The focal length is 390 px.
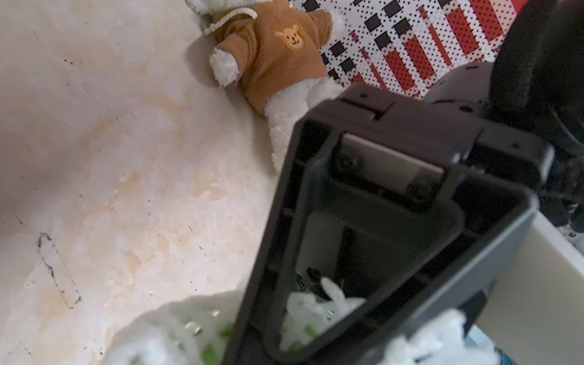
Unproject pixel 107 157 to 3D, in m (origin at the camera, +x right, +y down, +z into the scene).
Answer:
(-0.168, -0.020, 0.347)

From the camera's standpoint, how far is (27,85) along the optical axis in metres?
0.313

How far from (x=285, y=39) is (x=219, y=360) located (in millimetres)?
479

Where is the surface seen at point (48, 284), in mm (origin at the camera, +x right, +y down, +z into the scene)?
(-180, 71, 268)

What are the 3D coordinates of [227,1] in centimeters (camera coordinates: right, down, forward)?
(-8.4, -20.9, 51.3)

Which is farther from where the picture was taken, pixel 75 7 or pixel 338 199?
pixel 75 7

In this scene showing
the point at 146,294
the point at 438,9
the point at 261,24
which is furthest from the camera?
the point at 438,9

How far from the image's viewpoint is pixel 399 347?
0.080m

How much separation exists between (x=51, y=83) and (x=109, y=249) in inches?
5.63

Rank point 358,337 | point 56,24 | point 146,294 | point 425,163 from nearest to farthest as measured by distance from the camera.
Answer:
1. point 358,337
2. point 425,163
3. point 146,294
4. point 56,24

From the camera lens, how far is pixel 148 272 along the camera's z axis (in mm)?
335

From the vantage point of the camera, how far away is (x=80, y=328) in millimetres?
273

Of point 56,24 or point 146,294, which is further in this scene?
point 56,24

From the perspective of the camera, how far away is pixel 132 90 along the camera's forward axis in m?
0.398

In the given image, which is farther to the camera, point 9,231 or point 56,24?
point 56,24

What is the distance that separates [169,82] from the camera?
0.444 m

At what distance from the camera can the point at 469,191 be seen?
3.96 inches

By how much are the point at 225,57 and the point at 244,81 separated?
54 millimetres

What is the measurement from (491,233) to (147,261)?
30.8cm

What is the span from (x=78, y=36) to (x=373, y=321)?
0.395m

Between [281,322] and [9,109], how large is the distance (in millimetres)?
316

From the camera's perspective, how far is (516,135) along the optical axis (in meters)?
0.119

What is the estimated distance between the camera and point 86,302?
0.285 m
